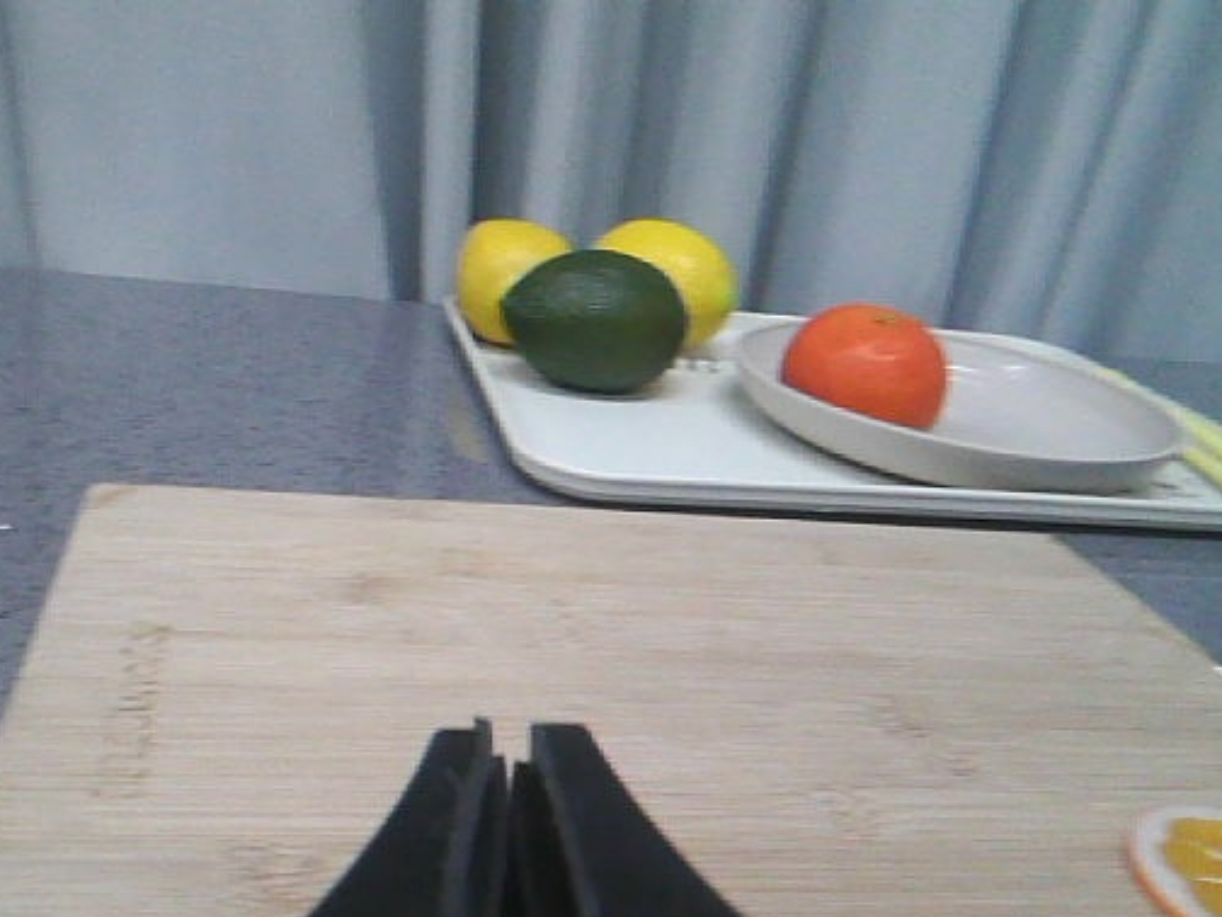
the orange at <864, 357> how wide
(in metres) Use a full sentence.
Side to side, the width of the orange at <864, 357> is about 0.066 m.
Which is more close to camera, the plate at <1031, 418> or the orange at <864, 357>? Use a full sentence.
Between the plate at <1031, 418> and the orange at <864, 357>, the one more in the foreground is the orange.
